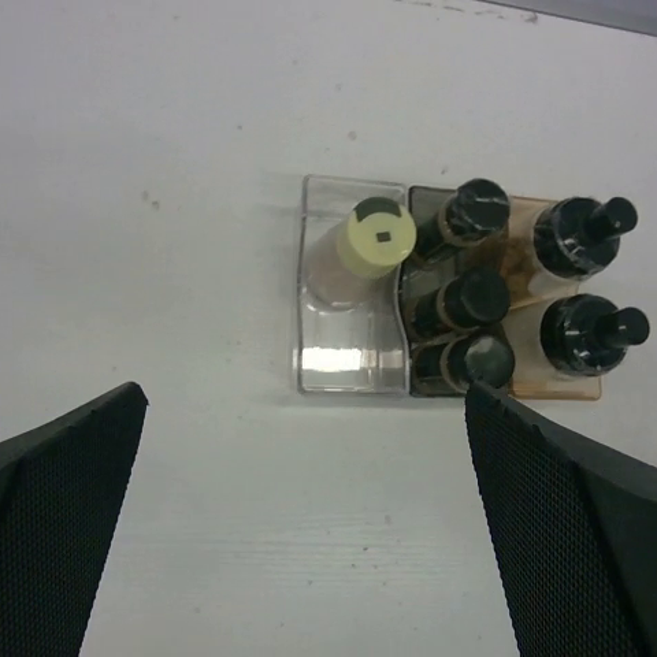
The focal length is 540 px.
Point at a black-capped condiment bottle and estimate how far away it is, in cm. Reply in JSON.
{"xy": [472, 218], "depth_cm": 36.3}
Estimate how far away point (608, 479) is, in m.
0.083
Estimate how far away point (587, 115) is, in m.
0.529
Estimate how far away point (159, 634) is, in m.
0.383
